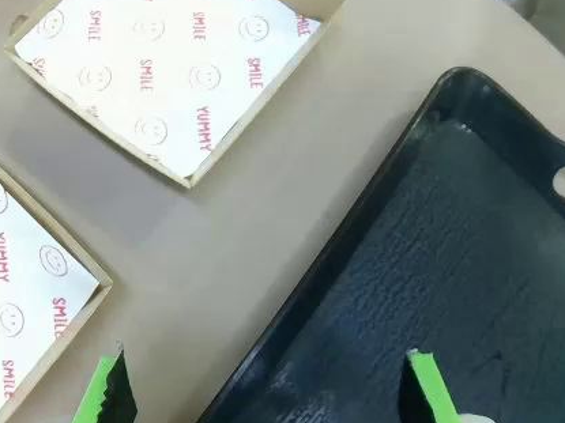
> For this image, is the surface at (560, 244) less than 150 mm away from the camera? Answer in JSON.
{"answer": false}
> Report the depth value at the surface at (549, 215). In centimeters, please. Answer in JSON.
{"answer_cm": 29.0}
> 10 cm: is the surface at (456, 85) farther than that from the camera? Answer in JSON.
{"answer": true}
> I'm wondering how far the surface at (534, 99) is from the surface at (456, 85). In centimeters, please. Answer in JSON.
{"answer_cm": 8.2}
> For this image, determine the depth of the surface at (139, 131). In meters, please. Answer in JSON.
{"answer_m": 0.252}
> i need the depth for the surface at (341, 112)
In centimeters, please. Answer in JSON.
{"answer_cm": 27.9}
